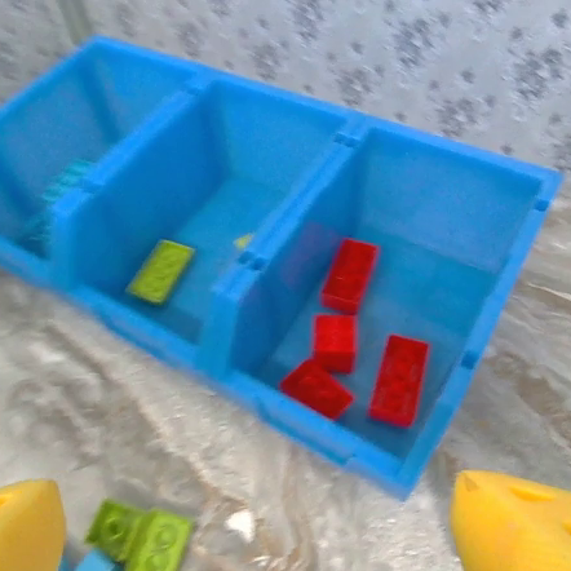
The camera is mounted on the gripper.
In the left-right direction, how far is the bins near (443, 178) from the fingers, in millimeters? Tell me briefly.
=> Around 152 millimeters to the right.
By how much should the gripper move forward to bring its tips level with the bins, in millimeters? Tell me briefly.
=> 332 millimeters forward.
